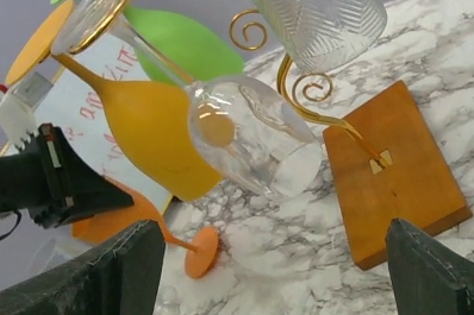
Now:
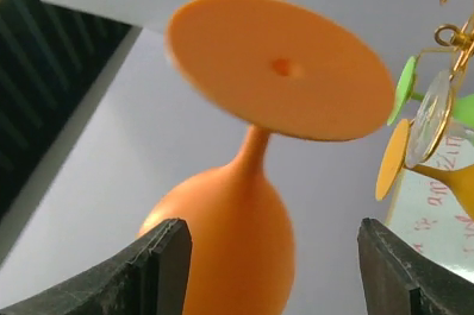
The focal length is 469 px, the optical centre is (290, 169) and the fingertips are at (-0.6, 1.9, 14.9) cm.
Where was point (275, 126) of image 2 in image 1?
out of view
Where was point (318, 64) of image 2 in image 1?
out of view
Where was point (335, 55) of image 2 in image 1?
out of view
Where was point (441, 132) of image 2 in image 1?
[104, 26]
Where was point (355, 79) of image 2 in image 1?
out of view
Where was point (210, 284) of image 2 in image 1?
out of view
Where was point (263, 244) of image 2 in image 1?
out of view
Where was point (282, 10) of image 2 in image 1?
out of view
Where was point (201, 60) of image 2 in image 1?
out of view
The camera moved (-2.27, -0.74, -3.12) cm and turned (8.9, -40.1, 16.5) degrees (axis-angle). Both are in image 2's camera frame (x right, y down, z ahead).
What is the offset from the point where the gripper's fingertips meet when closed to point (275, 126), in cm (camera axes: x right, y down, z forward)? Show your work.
In image 1: out of view, so can't triangulate
Depth ≈ 12.2 cm
Right of the camera = (x − centre x) × depth ÷ focal length = (275 − 290) × 12.2 ÷ 469 = -0.4 cm
Down from the camera = (y − centre y) × depth ÷ focal length = (126 − 169) × 12.2 ÷ 469 = -1.1 cm
From the fingertips = (right, down, depth) − fingertips = (-0.4, -1.1, 12.2) − (-0.6, 1.9, 14.9) = (0.2, -3.0, -2.7) cm
Between the fingers? no
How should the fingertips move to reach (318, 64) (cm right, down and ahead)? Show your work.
In image 1: out of view, so can't triangulate
Depth ≈ 14.9 cm
Right of the camera = (x − centre x) × depth ÷ focal length = (318 − 290) × 14.9 ÷ 469 = 0.9 cm
Down from the camera = (y − centre y) × depth ÷ focal length = (64 − 169) × 14.9 ÷ 469 = -3.3 cm
From the fingertips = (right, down, depth) − fingertips = (0.9, -3.3, 14.9) − (-0.6, 1.9, 14.9) = (1.5, -5.2, 0.0) cm
Between the fingers? no
